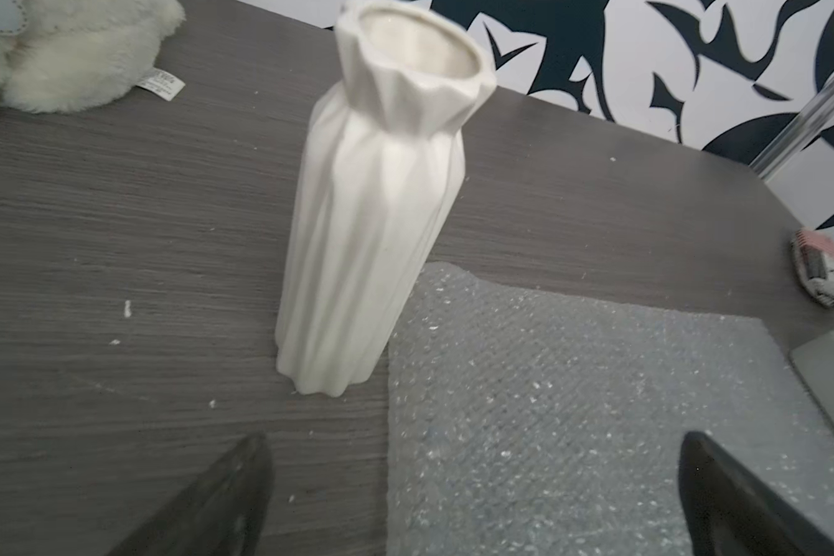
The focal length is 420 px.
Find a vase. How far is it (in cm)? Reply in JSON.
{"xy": [383, 156], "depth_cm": 13.8}
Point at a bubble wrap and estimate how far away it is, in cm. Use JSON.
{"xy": [549, 395], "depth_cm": 27.9}
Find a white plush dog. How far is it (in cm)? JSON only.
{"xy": [71, 71], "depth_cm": 26.6}
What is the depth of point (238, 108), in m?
0.351
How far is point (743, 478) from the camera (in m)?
0.077
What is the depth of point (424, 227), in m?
0.158
